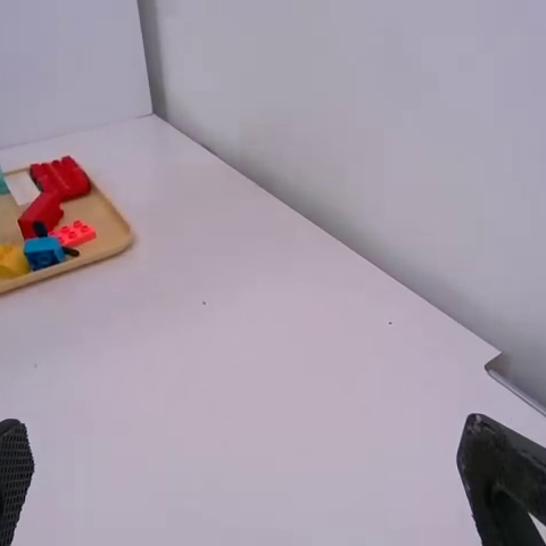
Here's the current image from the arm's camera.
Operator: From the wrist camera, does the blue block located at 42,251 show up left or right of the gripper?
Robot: For the blue block located at 42,251, it's left.
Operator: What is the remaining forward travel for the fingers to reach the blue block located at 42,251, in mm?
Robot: Around 346 mm to go.
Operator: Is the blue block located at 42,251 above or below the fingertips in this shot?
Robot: The blue block located at 42,251 appears above the fingertips in the shot.
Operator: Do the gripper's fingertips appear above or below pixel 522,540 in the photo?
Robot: In the photo, the gripper's fingertips are above pixel 522,540.
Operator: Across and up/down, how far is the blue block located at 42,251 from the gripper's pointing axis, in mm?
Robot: The gripper should go 203 mm left and 100 mm down.
